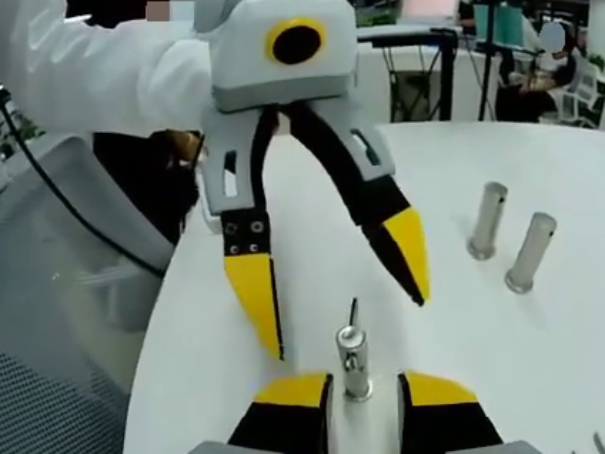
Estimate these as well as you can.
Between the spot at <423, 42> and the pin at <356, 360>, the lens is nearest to the pin at <356, 360>.
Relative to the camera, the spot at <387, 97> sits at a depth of 172 centimeters.
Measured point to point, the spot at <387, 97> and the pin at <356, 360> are 189 centimeters apart.
